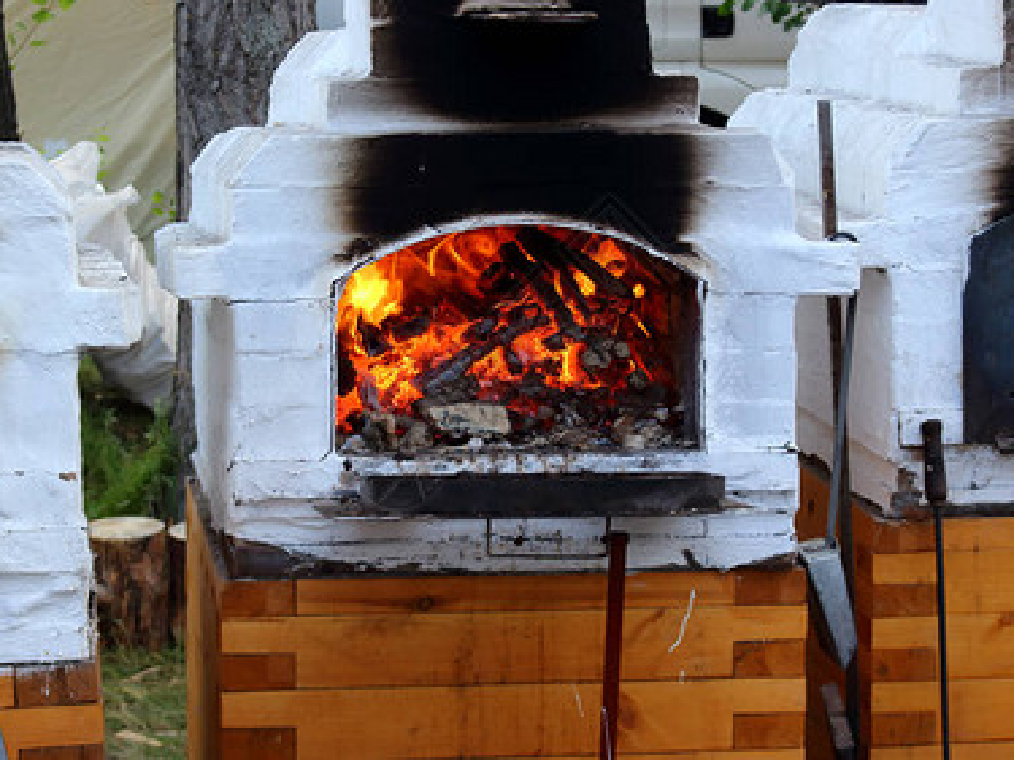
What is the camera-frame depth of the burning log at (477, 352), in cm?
439.8
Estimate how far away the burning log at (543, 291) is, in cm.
444.1
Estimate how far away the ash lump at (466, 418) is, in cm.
429.3
